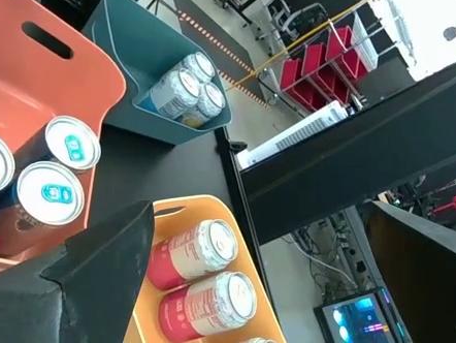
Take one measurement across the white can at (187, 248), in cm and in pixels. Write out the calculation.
True span ≈ 5.5 cm
Edge pixels: (182, 233), (198, 276)
Apparent span = √((198 − 182)² + (276 − 233)²) = 46 px
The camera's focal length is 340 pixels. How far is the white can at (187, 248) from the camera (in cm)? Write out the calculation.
Depth = focal length × true span / apparent span = 340 × 5.5 / 46 = 40.7 cm
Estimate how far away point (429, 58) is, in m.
3.639
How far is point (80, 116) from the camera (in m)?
0.449
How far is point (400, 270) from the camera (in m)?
0.088
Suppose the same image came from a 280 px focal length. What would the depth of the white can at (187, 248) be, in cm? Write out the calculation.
Depth = focal length × true span / apparent span = 280 × 5.5 / 46 = 33.5 cm
